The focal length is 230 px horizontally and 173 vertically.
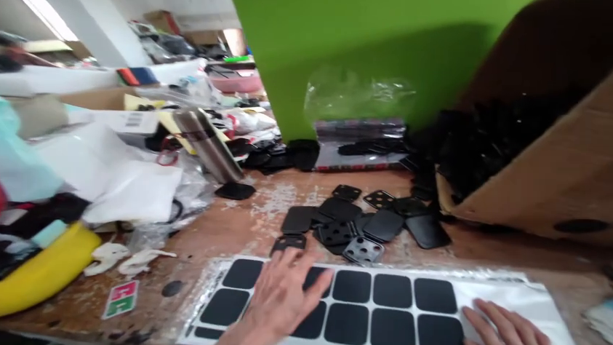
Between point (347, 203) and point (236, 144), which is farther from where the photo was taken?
point (236, 144)

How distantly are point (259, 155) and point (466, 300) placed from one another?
2.075 feet

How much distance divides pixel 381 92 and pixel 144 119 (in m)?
0.56

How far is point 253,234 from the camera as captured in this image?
1.491 feet

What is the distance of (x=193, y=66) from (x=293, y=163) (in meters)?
1.30

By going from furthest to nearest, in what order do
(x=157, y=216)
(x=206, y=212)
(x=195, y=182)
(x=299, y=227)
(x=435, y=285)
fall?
1. (x=195, y=182)
2. (x=206, y=212)
3. (x=157, y=216)
4. (x=299, y=227)
5. (x=435, y=285)

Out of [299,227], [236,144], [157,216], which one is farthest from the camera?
[236,144]

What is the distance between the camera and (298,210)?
474 mm

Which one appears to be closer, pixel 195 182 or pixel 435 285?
pixel 435 285

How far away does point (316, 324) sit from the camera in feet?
0.93

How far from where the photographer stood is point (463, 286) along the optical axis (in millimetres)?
284

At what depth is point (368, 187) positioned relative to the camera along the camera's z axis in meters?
0.52

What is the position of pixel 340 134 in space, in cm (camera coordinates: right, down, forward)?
(9.7, -13.8, 63.1)

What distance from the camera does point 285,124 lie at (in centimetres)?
67.2

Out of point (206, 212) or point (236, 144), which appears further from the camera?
point (236, 144)

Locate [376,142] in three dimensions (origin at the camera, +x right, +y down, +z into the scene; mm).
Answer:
(191, -108, 602)

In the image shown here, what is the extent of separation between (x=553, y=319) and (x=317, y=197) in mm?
434

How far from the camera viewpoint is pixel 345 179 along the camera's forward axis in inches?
22.18

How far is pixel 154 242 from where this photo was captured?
466 mm

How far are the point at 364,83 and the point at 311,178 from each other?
1.082ft

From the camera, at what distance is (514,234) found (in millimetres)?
341

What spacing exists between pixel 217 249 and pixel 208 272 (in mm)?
56

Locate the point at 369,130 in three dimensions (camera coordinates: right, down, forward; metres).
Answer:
(0.172, -0.152, 0.608)
